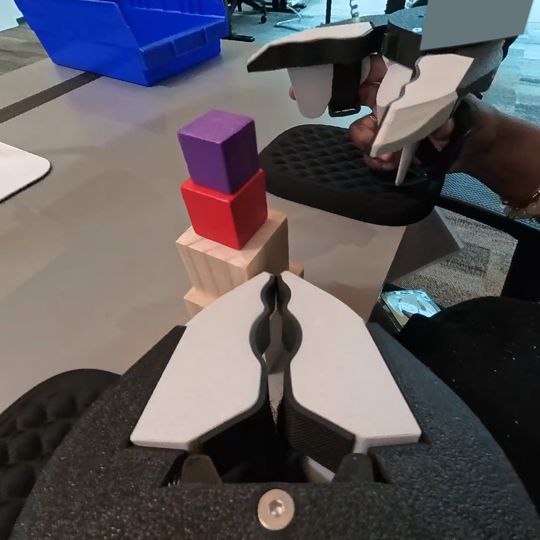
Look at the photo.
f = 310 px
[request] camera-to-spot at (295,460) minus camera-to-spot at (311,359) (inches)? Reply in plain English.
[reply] The depth of the spot at (295,460) exceeds that of the spot at (311,359) by 2.9 in.
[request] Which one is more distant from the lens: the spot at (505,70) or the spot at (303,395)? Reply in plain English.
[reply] Measured from the camera, the farther of the spot at (505,70) and the spot at (303,395) is the spot at (505,70).
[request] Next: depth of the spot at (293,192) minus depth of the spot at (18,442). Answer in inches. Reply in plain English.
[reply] The front-to-back separation from the spot at (18,442) back to the spot at (293,192) is 5.8 in.
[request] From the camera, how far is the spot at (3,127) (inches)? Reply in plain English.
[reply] The depth at the spot at (3,127) is 18.0 in.
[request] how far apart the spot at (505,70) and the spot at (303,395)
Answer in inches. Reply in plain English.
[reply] The estimated distance from the spot at (303,395) to the spot at (505,70) is 125.3 in.
